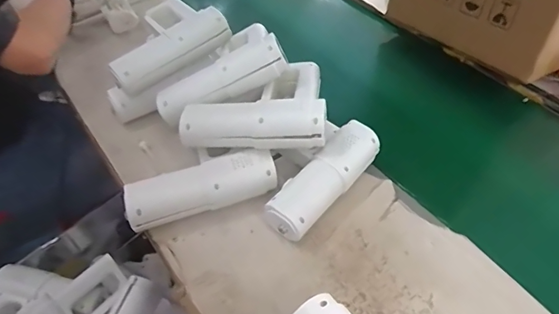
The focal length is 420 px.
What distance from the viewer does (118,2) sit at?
1026 mm

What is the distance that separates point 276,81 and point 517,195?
0.70 meters

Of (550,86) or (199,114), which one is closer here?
(199,114)

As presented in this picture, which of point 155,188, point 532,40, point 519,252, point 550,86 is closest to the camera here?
point 155,188

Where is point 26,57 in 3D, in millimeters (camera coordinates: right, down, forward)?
(-397, -157, 676)

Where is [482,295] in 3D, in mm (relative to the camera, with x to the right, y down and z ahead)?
(251, 171, 513)

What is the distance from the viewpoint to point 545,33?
72.0cm

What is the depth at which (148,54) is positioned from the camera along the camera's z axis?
702 mm

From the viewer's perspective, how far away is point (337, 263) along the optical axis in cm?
56.3

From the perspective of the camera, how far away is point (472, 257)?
54.8cm

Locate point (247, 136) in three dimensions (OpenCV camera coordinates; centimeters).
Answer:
(-4.5, -3.0, 60.3)

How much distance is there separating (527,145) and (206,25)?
759mm

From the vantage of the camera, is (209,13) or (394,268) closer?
(394,268)

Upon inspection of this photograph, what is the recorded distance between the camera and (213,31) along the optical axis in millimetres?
736

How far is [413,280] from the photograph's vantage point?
21.32 inches

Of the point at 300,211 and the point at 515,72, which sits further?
the point at 515,72

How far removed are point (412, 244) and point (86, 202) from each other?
2.589 ft

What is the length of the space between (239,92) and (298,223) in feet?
0.76

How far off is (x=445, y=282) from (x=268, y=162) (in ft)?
0.94

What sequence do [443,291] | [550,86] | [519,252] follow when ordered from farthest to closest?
[519,252], [550,86], [443,291]

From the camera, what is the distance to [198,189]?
586 mm

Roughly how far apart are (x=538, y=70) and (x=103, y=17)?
0.95 metres

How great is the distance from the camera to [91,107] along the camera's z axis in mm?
811
